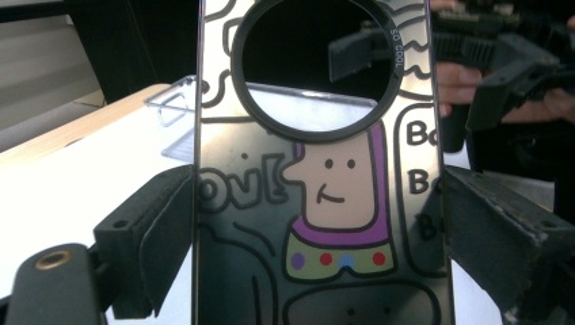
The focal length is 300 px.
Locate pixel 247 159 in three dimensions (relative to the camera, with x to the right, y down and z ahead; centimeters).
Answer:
(-1.1, -0.1, 8.2)

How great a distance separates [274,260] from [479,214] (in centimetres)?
5.2

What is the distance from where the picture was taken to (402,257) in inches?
3.12

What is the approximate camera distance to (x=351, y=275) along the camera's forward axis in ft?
0.257

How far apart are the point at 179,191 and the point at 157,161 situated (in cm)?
31.4

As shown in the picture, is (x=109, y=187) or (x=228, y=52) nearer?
(x=228, y=52)

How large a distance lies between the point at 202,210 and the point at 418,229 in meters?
0.059

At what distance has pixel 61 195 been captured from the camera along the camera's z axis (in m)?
0.308

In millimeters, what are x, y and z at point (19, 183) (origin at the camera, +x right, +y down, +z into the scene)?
(-294, 23, 320)

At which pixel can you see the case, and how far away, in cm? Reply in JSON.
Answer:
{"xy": [326, 203], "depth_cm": 8.1}

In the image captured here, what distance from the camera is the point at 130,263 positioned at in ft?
0.199

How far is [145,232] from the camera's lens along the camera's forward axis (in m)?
0.063

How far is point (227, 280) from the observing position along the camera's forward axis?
0.257 feet

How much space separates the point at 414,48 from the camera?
0.088 metres

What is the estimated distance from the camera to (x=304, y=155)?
82 mm

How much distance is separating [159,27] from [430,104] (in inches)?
56.55

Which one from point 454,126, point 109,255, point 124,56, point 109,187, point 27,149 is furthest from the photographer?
point 124,56

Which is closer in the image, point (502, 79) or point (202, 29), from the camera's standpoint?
point (202, 29)
